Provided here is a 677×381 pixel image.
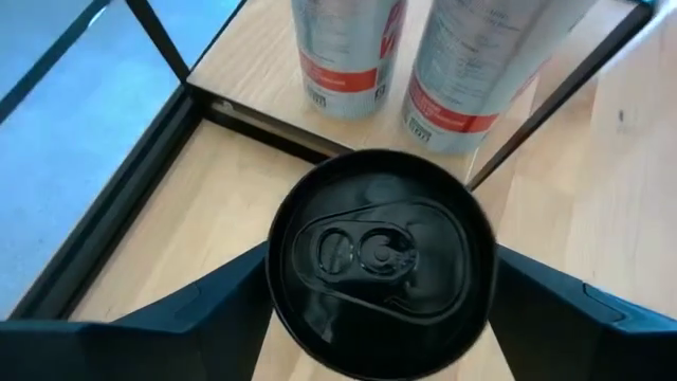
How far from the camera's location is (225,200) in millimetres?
248

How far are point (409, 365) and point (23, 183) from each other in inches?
59.04

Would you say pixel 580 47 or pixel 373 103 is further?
pixel 580 47

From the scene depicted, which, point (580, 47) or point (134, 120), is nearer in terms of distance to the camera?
point (580, 47)

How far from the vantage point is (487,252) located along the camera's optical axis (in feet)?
0.268

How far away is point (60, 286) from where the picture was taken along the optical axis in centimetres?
21.5

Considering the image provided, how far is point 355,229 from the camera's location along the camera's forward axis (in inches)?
3.31

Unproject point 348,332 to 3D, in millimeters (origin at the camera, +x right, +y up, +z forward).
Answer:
(2, -31, 78)

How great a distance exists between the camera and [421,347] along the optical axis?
76 mm

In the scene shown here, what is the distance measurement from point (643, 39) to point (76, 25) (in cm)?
179.1

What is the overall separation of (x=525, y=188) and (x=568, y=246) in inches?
1.92

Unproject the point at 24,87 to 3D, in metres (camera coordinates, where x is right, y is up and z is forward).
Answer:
(-1.171, 0.396, 1.254)

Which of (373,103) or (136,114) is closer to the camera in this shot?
(373,103)

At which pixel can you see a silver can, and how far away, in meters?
[345, 53], 0.165 meters

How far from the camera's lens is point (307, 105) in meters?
0.224

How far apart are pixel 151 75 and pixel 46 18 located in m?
0.564

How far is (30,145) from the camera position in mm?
1172

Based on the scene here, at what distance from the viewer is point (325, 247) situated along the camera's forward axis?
0.084 meters
